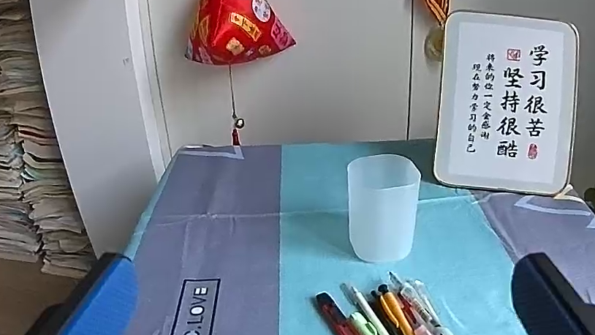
Operator: Would a photo of the translucent plastic cup taken from the same distance as one of the framed calligraphy sign show it larger? Format: JSON
Robot: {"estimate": "no"}
Operator: If you read the photo like a line of Hebrew text, does the framed calligraphy sign come after or before the middle? Format: JSON
Robot: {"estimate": "before"}
Operator: A shout from the camera bounces off each object. Which of the translucent plastic cup or the red pyramid-shaped ornament sends its echo back slower? Format: JSON
Robot: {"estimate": "the red pyramid-shaped ornament"}
Operator: Calling sorted(objects, key=lambda o: o.y) on pixel coordinates with y pointing down, which is last, the framed calligraphy sign or the red pyramid-shaped ornament? Format: JSON
Robot: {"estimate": "the framed calligraphy sign"}
Operator: To shift a zoomed-in viewing window from the red pyramid-shaped ornament over to the framed calligraphy sign, would the window move right or left? Format: JSON
Robot: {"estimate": "right"}
Operator: When painting this scene from back to front, would the translucent plastic cup be painted after the red pyramid-shaped ornament? Format: JSON
Robot: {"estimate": "yes"}
